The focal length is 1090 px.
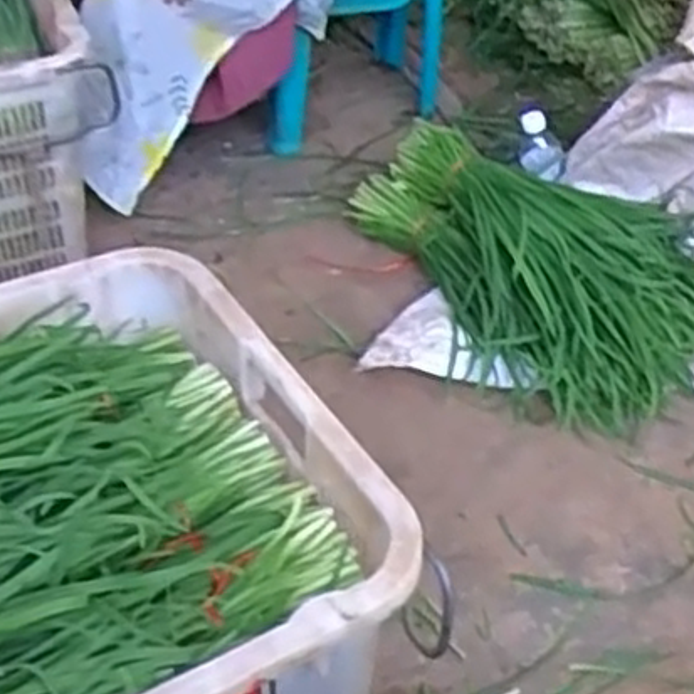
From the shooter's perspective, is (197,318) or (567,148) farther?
(567,148)

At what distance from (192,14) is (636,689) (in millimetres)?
1084

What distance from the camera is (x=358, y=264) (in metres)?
1.584

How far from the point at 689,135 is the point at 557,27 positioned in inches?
21.62

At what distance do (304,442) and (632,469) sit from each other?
595mm

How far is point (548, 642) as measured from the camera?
1.137m

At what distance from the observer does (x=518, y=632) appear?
3.759ft

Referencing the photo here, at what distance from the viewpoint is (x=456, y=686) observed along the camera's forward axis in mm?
1093

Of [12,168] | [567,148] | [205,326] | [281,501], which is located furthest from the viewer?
[567,148]

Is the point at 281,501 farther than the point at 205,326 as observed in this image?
No

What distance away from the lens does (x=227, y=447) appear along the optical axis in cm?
93.4

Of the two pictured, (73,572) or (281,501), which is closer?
(73,572)

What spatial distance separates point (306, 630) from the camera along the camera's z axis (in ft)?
2.321

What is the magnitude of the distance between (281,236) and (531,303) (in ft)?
1.322

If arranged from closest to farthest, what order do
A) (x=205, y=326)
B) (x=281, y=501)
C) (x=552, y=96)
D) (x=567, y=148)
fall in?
(x=281, y=501), (x=205, y=326), (x=567, y=148), (x=552, y=96)

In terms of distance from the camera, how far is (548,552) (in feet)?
4.059

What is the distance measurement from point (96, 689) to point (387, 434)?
2.330 ft

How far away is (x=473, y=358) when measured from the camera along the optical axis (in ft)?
4.604

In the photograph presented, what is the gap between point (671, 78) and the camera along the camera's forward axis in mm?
1389

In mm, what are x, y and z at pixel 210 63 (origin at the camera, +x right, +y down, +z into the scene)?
(-192, -400, 1537)

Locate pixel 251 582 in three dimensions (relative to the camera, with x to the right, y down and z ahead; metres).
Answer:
(-0.069, 0.170, 0.789)

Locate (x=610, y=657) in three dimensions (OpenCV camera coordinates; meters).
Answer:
(0.274, 0.322, 1.124)

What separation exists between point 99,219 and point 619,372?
0.762 m
